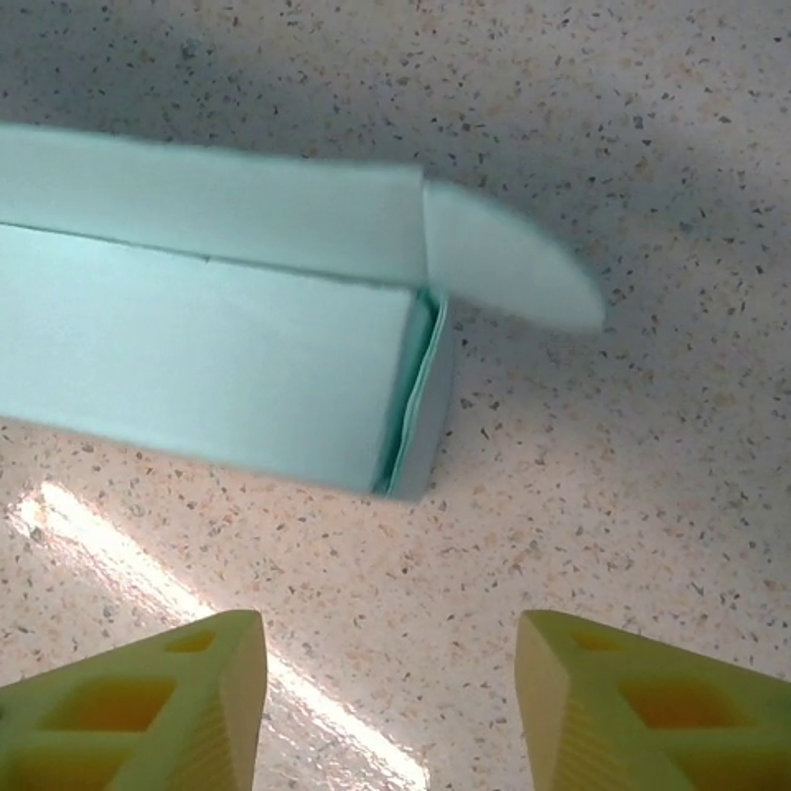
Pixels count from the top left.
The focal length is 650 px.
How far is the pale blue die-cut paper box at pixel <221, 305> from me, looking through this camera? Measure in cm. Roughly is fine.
About 13 cm.
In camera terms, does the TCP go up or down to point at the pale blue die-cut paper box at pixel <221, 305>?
Up, in its own frame.
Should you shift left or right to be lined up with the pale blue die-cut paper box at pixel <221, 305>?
Left, judging by the image.
